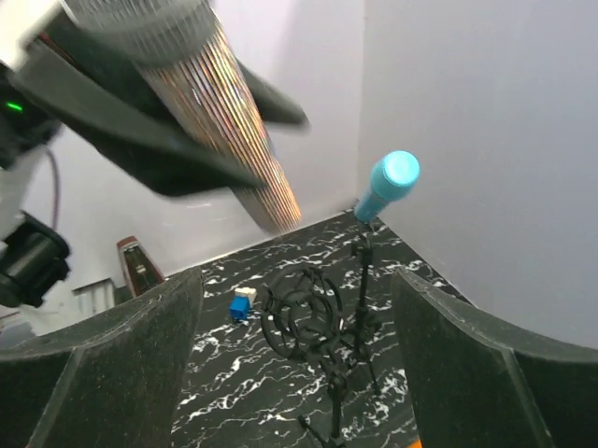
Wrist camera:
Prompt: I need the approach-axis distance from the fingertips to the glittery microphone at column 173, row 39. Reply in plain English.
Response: Only counting the approach direction, the glittery microphone at column 173, row 39 is forward of the fingertip plane by 6.7 cm.

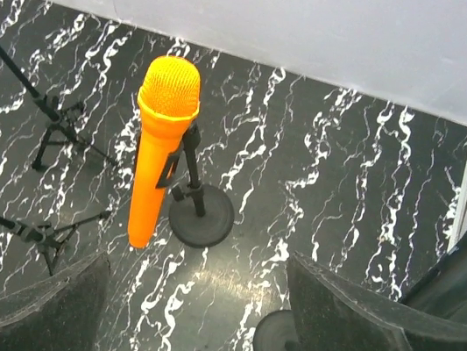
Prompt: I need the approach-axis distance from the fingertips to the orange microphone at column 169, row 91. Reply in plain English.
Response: Only counting the approach direction, the orange microphone at column 169, row 91 is forward of the fingertip plane by 15.0 cm.

